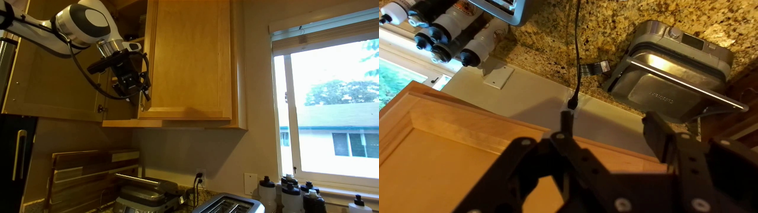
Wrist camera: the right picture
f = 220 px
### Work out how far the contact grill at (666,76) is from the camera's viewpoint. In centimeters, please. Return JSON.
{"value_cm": 55.5}

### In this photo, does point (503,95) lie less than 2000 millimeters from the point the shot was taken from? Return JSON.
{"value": true}

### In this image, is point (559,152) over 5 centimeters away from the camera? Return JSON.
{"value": true}

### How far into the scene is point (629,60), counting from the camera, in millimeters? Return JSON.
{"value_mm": 551}

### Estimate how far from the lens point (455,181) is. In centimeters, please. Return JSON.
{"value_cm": 32.3}

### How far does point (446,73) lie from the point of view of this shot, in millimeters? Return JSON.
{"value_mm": 845}

